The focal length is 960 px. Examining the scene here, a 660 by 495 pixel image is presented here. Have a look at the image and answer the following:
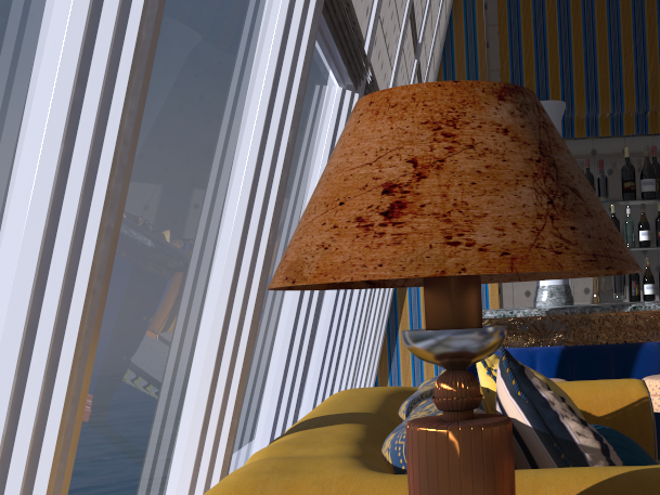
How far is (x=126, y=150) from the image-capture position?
1.78 meters

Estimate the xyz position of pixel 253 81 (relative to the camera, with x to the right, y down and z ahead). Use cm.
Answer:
(-21, -45, 270)

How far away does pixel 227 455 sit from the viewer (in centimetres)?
324

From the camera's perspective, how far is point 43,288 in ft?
5.71

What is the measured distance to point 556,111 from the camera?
17.3 feet

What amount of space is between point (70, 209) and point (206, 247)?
750 inches

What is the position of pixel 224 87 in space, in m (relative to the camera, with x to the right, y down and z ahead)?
(-2.25, -3.46, 21.56)

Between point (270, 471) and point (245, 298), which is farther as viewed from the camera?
point (245, 298)

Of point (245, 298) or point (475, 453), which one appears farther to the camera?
point (245, 298)

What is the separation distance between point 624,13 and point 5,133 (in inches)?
541

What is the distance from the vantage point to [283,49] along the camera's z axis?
128 inches

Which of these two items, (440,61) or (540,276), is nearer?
(540,276)

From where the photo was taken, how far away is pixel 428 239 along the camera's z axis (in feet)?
3.15

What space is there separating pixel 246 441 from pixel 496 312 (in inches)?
676

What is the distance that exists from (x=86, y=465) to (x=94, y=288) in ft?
62.5

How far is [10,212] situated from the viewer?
2.52m

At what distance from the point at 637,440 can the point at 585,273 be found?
161 centimetres

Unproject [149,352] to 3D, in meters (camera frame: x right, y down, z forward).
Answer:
(-3.71, 2.18, 20.23)

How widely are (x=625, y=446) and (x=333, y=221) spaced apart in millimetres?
1213

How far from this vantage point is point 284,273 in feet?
3.51

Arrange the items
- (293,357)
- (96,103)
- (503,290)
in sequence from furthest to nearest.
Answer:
(503,290) → (293,357) → (96,103)

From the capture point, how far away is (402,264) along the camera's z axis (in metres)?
0.95

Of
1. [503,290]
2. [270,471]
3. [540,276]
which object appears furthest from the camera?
[503,290]
